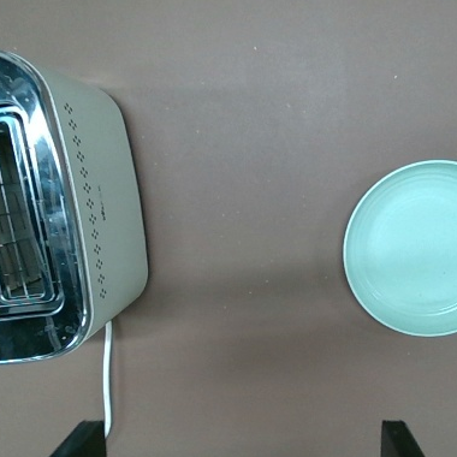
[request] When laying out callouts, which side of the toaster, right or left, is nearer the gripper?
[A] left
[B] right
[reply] B
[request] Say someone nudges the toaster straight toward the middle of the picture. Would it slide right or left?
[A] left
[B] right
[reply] B
